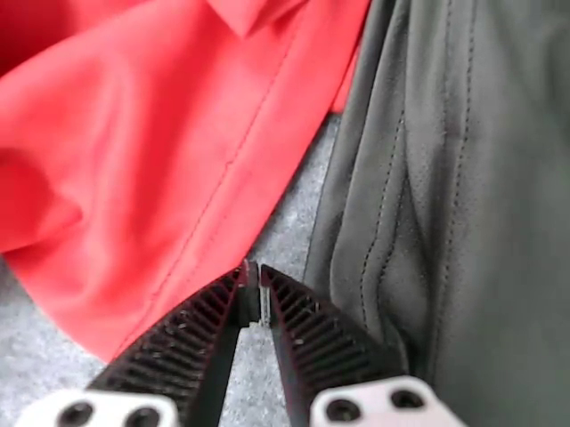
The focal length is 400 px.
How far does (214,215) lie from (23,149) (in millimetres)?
54

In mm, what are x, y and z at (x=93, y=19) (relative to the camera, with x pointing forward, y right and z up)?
(106, -47, 49)

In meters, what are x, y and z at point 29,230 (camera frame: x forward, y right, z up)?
(0.121, -0.072, -0.007)

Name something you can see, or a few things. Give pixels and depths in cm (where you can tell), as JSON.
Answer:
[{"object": "olive shirt", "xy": [463, 178]}, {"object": "red shirt", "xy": [134, 133], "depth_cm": 10.2}]

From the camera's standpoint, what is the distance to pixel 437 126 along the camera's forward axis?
120 mm

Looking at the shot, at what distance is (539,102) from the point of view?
0.116m

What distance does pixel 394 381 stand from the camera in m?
0.078

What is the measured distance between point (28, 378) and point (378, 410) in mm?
130

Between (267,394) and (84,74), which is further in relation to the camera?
(267,394)

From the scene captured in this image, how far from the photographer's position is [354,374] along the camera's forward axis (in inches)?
3.21

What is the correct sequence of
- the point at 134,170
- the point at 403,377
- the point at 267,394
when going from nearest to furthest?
the point at 403,377, the point at 134,170, the point at 267,394

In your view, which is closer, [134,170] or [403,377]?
[403,377]

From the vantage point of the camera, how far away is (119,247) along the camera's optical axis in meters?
0.113

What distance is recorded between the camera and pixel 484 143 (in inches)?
4.67

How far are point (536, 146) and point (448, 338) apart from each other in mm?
62

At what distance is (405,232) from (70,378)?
0.123 meters

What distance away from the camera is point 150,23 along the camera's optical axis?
95 mm

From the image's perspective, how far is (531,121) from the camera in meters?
0.117
